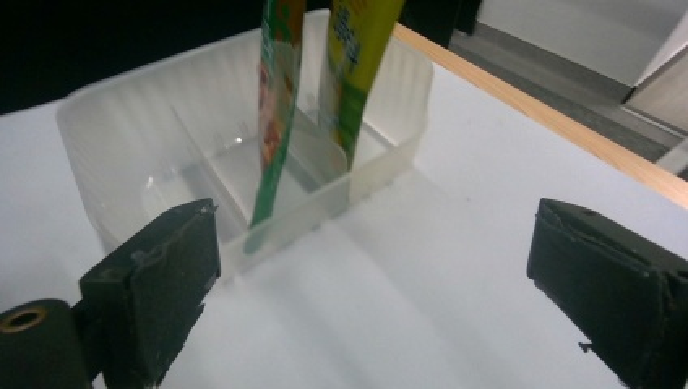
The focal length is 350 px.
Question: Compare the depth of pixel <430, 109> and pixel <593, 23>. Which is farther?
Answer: Pixel <593, 23>

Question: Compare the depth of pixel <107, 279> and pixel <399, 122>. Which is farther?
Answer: Pixel <399, 122>

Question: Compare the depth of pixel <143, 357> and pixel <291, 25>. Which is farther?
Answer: Pixel <291, 25>

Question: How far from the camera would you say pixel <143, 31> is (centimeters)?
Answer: 107.5 centimetres

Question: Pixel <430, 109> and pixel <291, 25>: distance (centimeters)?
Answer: 22.5 centimetres

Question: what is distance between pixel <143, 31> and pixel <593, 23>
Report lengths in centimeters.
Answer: 161.9 centimetres

